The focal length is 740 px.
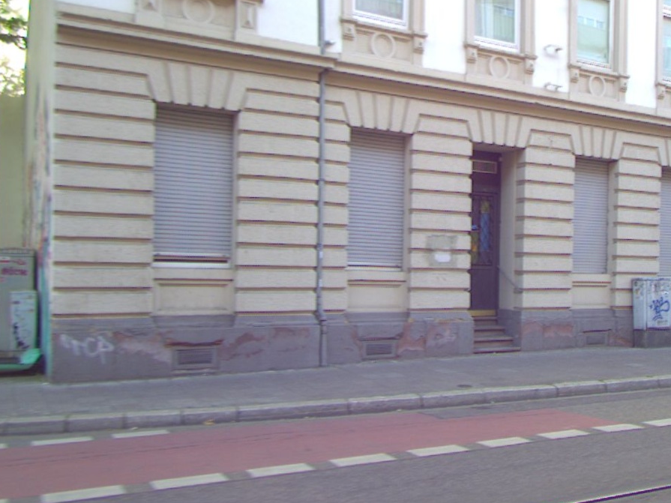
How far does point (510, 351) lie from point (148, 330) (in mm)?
5714

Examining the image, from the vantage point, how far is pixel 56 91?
31.9 ft

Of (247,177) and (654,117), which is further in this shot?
(654,117)

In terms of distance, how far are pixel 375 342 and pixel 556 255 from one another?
391 centimetres

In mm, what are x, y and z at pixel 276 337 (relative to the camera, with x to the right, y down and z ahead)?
(-826, 1196, 10795)

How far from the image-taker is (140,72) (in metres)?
10.2

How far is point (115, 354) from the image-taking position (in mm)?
9939

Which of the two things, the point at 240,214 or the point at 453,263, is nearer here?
the point at 240,214

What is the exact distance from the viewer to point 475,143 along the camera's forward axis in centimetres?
1296

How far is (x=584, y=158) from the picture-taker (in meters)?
13.7

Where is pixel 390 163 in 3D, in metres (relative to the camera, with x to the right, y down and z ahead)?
(0.91, -1.39, 12.07)

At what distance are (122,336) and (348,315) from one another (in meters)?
3.31

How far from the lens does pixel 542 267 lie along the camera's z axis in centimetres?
1297

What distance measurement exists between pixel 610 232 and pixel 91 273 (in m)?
9.26

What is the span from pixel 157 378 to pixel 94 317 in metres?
1.10

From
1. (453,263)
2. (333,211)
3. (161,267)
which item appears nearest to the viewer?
(161,267)

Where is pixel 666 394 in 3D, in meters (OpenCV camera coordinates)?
(4.15, 1.73, 8.82)

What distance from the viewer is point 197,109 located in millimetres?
10764

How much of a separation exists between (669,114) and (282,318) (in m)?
8.64

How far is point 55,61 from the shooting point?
9803mm

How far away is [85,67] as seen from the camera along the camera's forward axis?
32.5 feet

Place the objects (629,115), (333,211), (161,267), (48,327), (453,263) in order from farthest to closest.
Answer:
(629,115), (453,263), (333,211), (161,267), (48,327)

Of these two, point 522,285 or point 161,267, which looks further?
point 522,285
